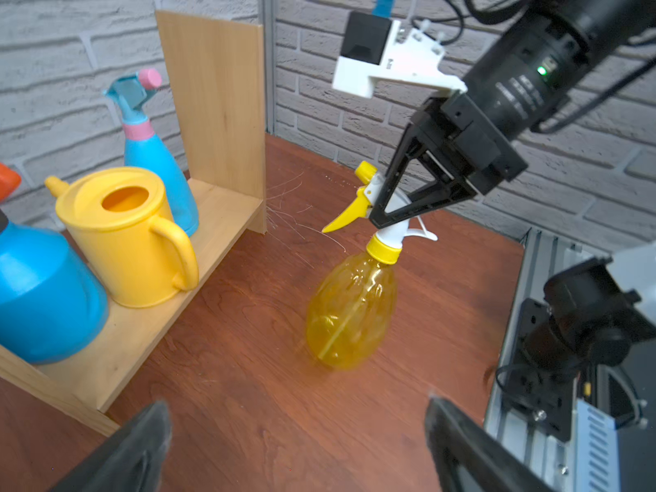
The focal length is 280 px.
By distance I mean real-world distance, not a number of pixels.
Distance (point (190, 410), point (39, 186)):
17.7 inches
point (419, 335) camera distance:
16.8 inches
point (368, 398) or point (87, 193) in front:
point (87, 193)
